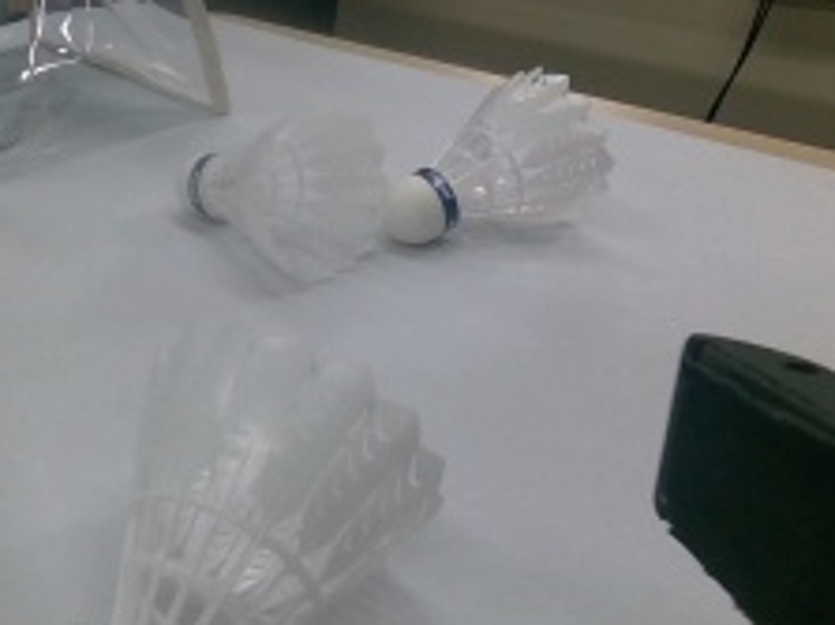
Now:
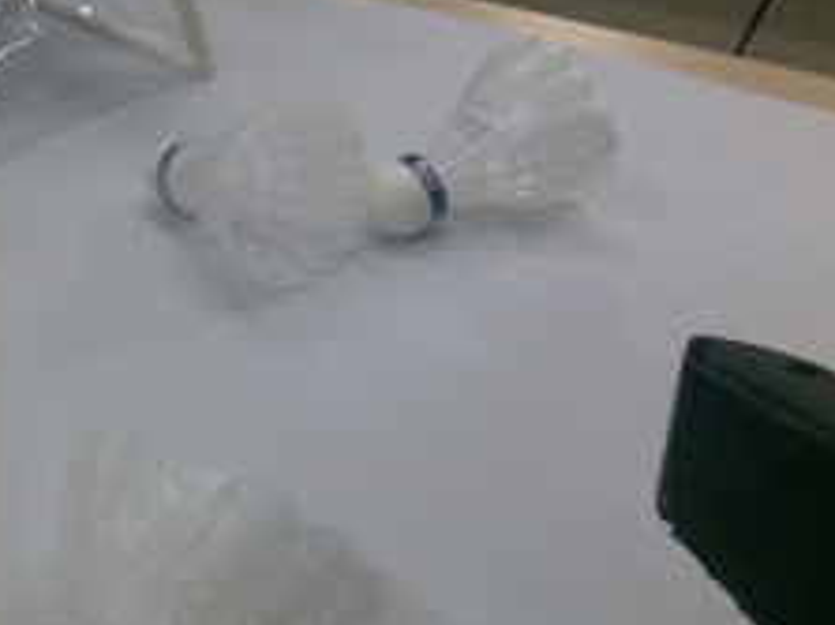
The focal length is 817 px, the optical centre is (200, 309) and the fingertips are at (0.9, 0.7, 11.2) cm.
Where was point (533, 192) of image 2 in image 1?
[535, 207]
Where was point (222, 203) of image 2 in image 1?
[255, 203]
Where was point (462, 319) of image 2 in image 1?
[476, 311]
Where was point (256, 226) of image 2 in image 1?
[281, 230]
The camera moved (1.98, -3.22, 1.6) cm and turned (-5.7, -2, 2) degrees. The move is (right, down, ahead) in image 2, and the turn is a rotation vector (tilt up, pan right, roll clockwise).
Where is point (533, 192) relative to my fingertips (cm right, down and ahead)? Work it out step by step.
In image 1: (535, 207)
Lens distortion: small
Corrected for the turn = (535, 207) rotated by (5.7, 2, -2) degrees = (570, 108)
Disparity in y = 108 - 192 = -84 px
Pixels from centre = 108 - 309 = -201 px
Depth = (focal length * move down - pixels from centre * move ahead) / disparity = (817 * (-3.22) - (-201) * 1.6) / (-84) = (-2630.74 - (-321.6)) / (-84) = -2309.14 / (-84) = 27.5 cm
Right of the camera = (x - centre x) * depth / focal length = (533 - 200) * 27.5 / 817 = 11.2 cm
Down from the camera = (y - centre y) * depth / focal length = (192 - 309) * 27.5 / 817 = -3.9 cm
From the fingertips = (right, down, depth) - fingertips = (11.2, -3.9, 27.5) - (0.9, 0.7, 11.2) = (10.3, -4.6, 16.3) cm
Would the fingertips close on that exact spot? no
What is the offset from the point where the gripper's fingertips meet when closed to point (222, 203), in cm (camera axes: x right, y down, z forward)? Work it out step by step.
In image 1: (255, 203)
Lens distortion: small
Corrected for the turn = (255, 203) rotated by (5.7, 2, -2) degrees = (280, 116)
Disparity in y = 116 - 203 = -87 px
Pixels from centre = 116 - 309 = -193 px
Depth = (focal length * move down - pixels from centre * move ahead) / disparity = (817 * (-3.22) - (-193) * 1.6) / (-87) = (-2630.74 - (-308.8)) / (-87) = -2321.94 / (-87) = 26.7 cm
Right of the camera = (x - centre x) * depth / focal length = (222 - 200) * 26.7 / 817 = 0.7 cm
Down from the camera = (y - centre y) * depth / focal length = (203 - 309) * 26.7 / 817 = -3.5 cm
From the fingertips = (right, down, depth) - fingertips = (0.7, -3.5, 26.7) - (0.9, 0.7, 11.2) = (-0.2, -4.2, 15.5) cm
Would the fingertips close on that exact spot? no
